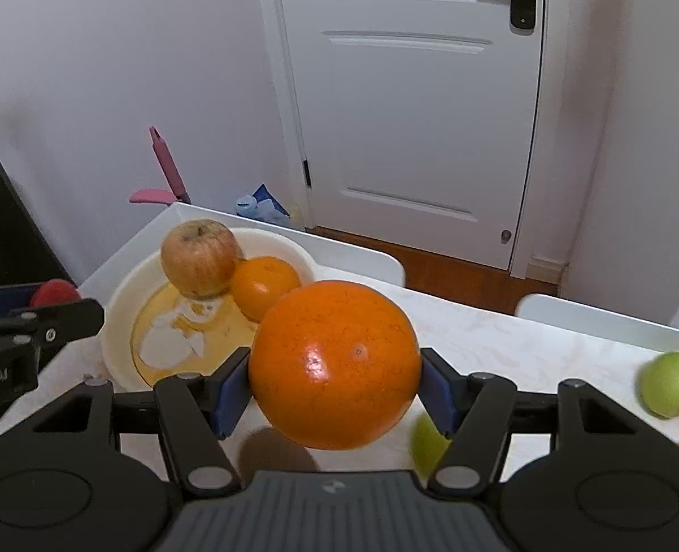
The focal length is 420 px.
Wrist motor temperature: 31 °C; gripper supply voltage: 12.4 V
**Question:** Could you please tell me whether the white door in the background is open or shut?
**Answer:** It is shut.

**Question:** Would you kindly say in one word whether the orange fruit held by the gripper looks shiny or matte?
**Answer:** Shiny

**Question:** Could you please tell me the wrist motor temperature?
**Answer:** The wrist motor temperature is 31 °C.

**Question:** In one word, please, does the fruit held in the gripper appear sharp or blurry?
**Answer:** Sharp

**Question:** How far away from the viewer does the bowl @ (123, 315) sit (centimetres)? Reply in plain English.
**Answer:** The range from the camera to the bowl @ (123, 315) is 35.4cm.

